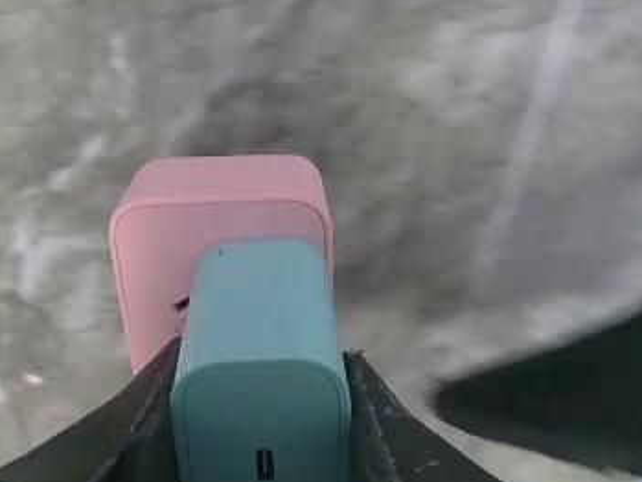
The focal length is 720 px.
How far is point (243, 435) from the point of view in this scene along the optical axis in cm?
10.9

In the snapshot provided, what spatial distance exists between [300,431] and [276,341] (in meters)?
0.015

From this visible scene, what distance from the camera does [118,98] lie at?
0.177 metres

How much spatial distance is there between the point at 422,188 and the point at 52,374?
12.0cm

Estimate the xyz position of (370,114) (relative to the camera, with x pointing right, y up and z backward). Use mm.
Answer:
(14, 35, -206)

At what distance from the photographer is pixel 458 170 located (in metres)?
0.226

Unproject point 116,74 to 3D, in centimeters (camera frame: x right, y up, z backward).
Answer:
(-4.9, 4.0, -17.5)

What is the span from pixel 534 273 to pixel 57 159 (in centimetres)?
16.3

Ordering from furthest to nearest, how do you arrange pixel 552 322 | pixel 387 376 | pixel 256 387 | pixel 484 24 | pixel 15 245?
pixel 552 322, pixel 387 376, pixel 484 24, pixel 15 245, pixel 256 387

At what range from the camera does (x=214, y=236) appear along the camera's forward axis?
0.461 feet

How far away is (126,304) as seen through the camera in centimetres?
14.5

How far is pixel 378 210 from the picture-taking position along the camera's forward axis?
219mm

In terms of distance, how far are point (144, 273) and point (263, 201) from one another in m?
0.028

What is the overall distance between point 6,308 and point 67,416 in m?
0.038

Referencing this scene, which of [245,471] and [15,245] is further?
[15,245]

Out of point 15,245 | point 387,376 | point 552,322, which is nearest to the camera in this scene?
point 15,245

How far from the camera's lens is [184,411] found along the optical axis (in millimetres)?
106

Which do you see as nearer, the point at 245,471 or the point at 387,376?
the point at 245,471

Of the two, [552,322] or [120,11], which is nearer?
[120,11]

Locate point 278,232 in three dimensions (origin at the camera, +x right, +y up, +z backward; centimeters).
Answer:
(-0.8, 0.1, -14.1)

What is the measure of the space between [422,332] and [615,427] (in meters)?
0.070

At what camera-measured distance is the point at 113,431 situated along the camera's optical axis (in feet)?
0.313

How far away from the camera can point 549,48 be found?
0.732 feet
